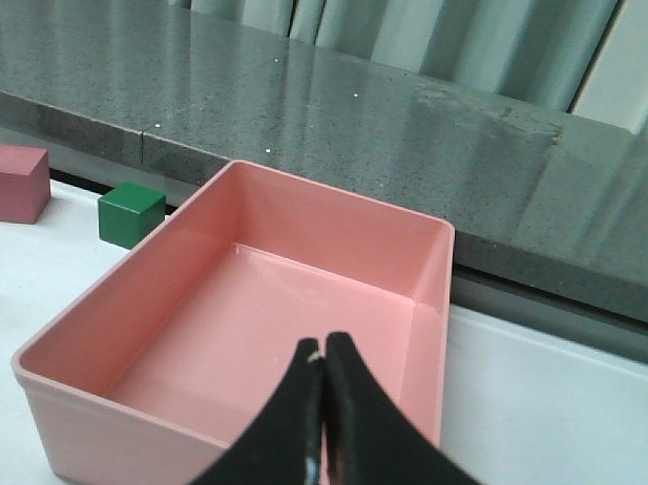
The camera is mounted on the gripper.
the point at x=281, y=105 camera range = 29.1 in.
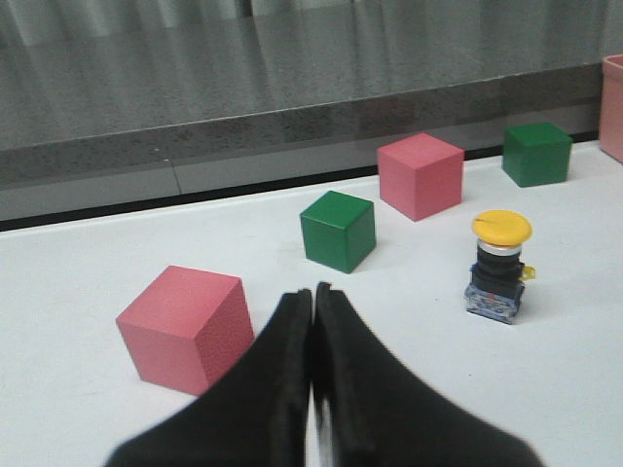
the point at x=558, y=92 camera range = 20.2 in.
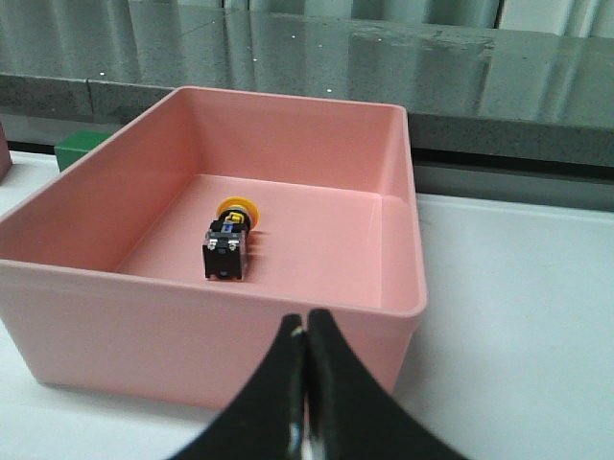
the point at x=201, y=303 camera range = 9.1 in.
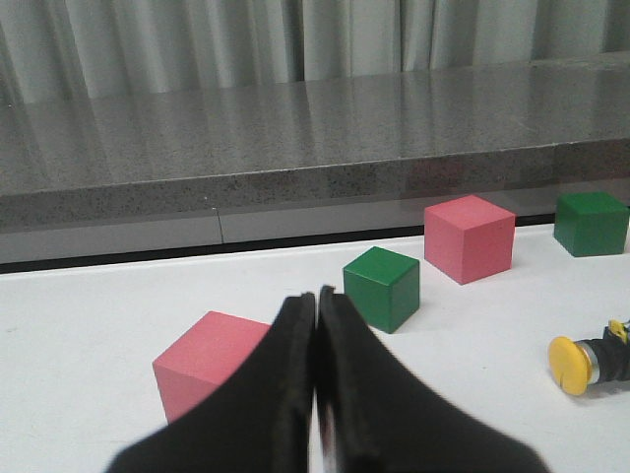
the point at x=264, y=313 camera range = 17.4 in.
